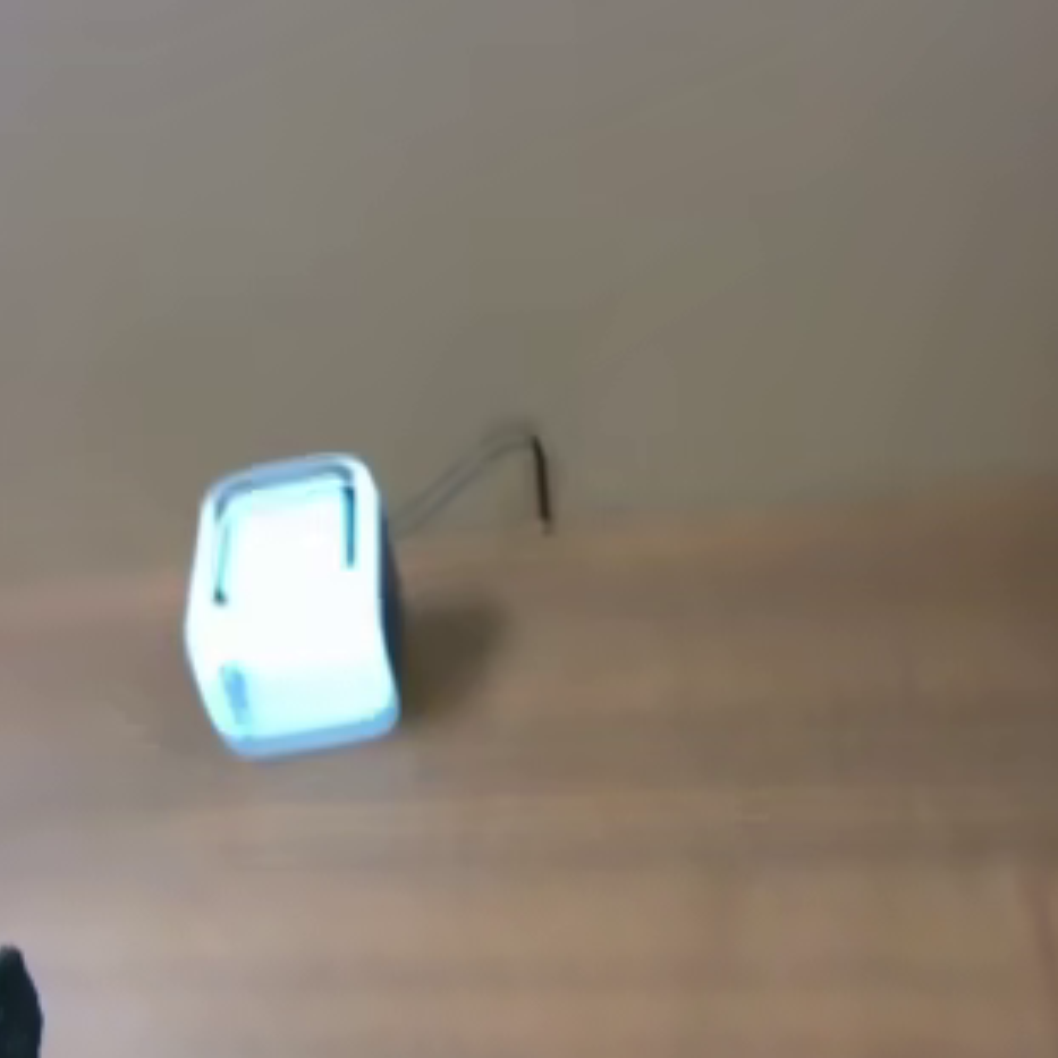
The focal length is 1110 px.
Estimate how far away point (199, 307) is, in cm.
61.7
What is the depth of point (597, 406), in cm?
62.1
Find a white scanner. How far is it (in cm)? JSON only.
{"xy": [294, 614], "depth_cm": 50.1}
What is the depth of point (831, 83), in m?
0.517
